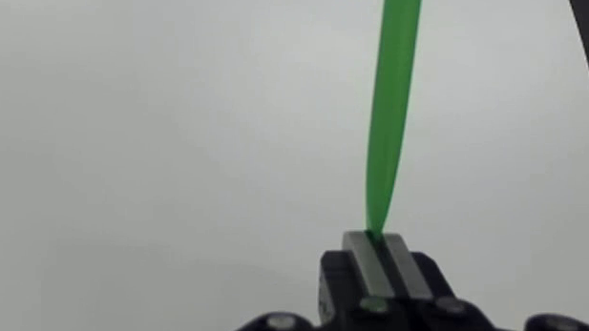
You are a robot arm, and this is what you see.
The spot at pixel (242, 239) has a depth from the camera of 15.7 in.
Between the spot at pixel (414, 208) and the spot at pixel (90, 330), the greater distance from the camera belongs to the spot at pixel (414, 208).
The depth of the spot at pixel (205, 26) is 16.8 in.
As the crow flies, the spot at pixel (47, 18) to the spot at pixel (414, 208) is 11.3 in.
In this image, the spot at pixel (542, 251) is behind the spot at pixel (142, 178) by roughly 7.6 in.
